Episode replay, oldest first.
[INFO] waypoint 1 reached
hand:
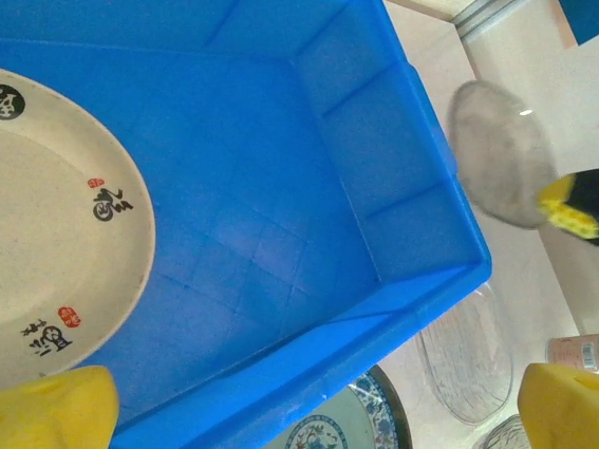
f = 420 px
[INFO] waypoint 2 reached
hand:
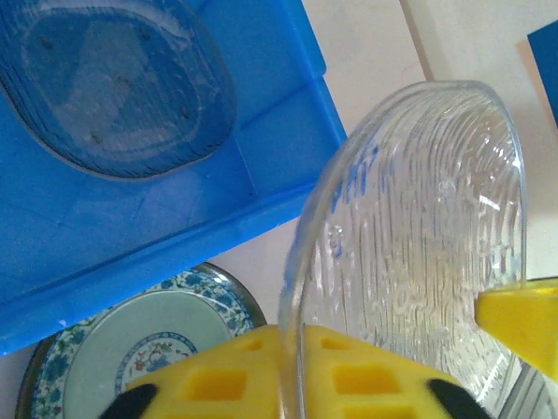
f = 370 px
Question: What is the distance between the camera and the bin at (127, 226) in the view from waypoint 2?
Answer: 23.2cm

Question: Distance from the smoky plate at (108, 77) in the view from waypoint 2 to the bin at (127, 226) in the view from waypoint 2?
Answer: 9.8cm

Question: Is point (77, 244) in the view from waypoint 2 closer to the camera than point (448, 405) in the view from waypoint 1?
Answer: Yes

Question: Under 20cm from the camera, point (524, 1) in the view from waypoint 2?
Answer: No

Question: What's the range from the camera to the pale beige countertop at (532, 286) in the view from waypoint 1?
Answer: 53.6cm

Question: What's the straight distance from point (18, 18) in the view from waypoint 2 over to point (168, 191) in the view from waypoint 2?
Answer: 12.9cm

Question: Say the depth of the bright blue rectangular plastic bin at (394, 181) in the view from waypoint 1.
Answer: 32.0cm

